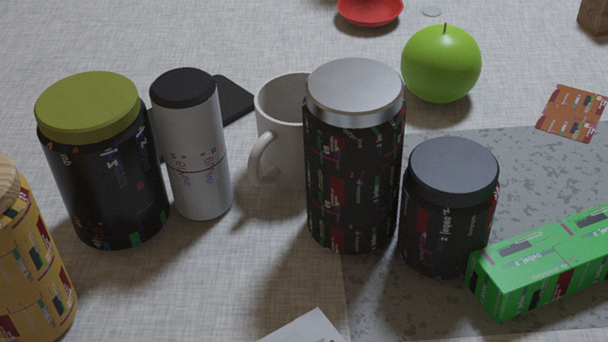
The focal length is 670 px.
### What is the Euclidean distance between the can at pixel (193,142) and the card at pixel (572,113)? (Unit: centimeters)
40 centimetres

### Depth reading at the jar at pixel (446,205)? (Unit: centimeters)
48 centimetres

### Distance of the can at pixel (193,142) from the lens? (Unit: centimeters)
53 centimetres

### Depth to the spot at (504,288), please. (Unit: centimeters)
49 centimetres

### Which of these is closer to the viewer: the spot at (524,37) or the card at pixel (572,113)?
The card at pixel (572,113)

